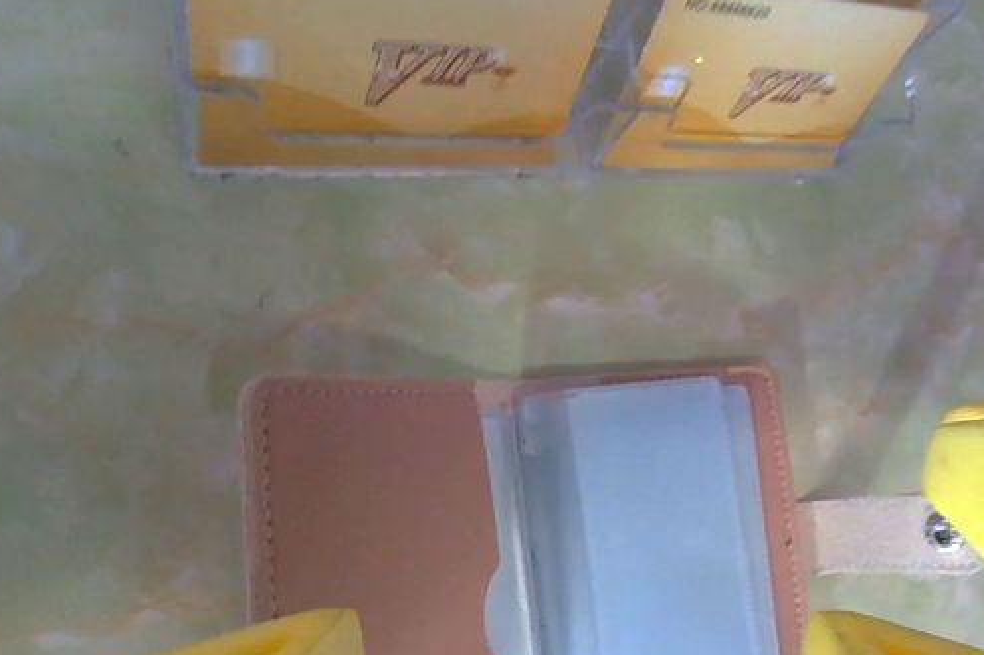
Approach-axis distance from fingertips to the card holder at (533,596), please.
[1] 1.9 inches
[2] 2.7 inches
[3] 3.8 inches
[4] 5.3 inches

[2] 2.7 inches

Identify whether the end effector should move up or down in the wrist image to point at the golden credit cards at (394,32).
[1] down
[2] up

[2] up

How far does the arm still need to advance before the fingertips are even with the golden credit cards at (394,32)?
[1] 4.0 inches
[2] 1.2 inches
[3] 2.2 inches
[4] 7.5 inches

[1] 4.0 inches

how far left-right is the card holder at (533,596) relative to the hand
Report lengths in inches.

Left 0.5 inches

Based on this wrist cam shot, is the golden credit cards at (394,32) left of where the TCP is now?
[1] Yes
[2] No

[1] Yes

